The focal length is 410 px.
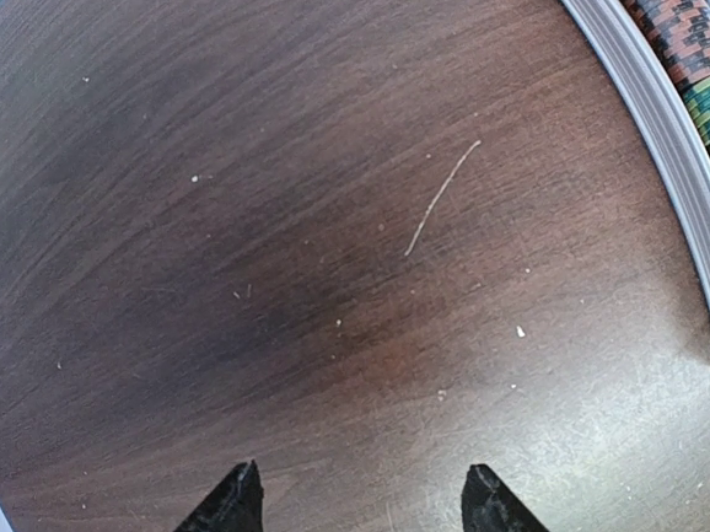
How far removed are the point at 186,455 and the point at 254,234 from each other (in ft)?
0.358

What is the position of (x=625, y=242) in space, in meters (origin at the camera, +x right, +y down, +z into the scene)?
(0.112, -0.010, 0.146)

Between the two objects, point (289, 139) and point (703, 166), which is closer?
point (703, 166)

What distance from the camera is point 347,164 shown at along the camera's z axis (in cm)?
16.4

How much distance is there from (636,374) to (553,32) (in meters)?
0.155

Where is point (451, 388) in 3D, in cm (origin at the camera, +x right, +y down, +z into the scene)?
(3.8, 4.8, 15.4)

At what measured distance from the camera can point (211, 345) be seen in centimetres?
17.0

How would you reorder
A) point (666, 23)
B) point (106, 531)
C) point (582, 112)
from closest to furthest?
1. point (666, 23)
2. point (582, 112)
3. point (106, 531)

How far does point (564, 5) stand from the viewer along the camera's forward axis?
0.500ft

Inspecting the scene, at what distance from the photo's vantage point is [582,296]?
5.82 inches

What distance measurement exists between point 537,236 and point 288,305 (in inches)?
4.08

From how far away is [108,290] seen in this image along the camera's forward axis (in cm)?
18.0

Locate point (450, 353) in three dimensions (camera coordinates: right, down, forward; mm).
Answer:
(37, 34, 155)

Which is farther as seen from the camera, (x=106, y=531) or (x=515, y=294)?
(x=106, y=531)

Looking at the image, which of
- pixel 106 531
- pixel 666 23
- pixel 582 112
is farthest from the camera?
pixel 106 531

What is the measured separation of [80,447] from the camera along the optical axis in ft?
0.594

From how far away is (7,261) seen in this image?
19.5 centimetres

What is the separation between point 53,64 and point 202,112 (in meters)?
0.138

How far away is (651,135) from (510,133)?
0.210 feet

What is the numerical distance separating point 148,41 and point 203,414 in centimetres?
19.6

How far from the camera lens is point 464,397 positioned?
153 mm

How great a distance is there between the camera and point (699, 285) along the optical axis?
0.139 m
